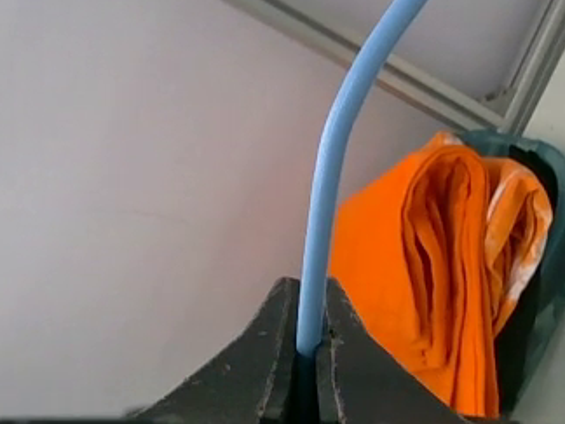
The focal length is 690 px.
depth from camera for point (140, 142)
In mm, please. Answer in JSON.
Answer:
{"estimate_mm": 755}
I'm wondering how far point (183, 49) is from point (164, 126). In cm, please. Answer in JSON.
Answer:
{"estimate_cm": 8.6}
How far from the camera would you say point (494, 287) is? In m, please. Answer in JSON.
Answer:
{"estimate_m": 0.600}
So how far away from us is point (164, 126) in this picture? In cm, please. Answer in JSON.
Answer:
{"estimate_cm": 75.8}
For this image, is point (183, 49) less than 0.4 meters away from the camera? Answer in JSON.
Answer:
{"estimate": false}
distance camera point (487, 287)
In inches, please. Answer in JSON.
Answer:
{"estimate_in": 23.5}
